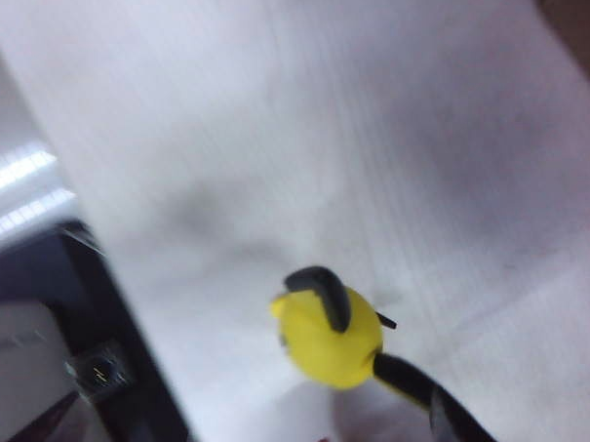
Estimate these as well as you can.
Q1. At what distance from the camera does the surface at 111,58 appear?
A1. 178 millimeters

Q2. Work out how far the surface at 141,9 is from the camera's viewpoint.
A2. 180 millimeters

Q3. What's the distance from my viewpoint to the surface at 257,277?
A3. 174 millimeters

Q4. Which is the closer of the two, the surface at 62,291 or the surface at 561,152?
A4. The surface at 561,152

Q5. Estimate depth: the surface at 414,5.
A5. 188 millimeters

